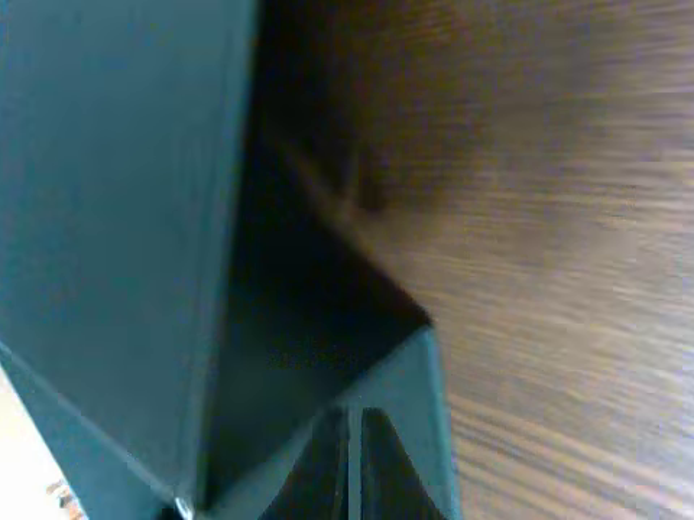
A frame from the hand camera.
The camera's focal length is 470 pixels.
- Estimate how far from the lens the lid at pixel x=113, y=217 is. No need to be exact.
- 124mm
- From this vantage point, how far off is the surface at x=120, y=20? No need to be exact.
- 130mm
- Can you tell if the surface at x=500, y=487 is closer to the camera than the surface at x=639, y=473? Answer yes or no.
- no
